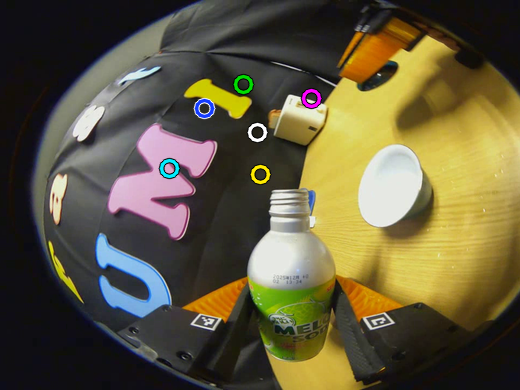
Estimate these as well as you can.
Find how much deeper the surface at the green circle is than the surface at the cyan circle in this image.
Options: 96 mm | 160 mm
96 mm
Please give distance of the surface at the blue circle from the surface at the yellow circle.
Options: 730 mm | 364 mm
364 mm
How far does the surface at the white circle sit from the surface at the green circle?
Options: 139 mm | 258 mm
258 mm
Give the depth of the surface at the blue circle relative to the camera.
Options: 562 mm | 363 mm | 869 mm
562 mm
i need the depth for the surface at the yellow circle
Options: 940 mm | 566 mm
566 mm
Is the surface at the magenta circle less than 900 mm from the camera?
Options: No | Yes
Yes
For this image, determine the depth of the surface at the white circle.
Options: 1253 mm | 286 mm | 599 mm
599 mm
